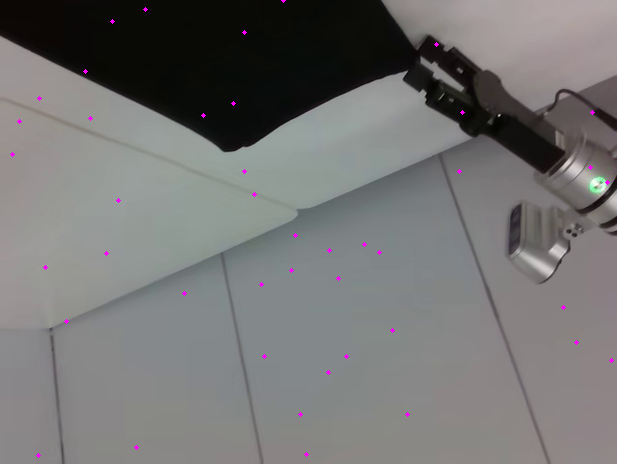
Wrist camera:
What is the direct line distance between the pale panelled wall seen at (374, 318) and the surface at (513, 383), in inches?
8.0 inches.
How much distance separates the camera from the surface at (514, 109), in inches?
19.6 inches.
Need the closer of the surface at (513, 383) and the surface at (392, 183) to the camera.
The surface at (513, 383).
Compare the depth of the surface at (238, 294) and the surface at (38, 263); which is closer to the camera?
The surface at (38, 263).
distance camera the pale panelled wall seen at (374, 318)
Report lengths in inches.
33.7 inches.
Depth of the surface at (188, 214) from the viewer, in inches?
30.8 inches.
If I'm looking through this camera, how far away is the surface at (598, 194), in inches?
19.7 inches.
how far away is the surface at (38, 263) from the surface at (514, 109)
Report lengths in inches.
25.5 inches.
